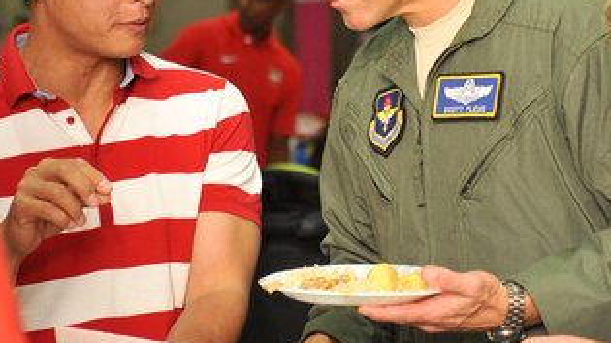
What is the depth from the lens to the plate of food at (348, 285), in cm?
238.7
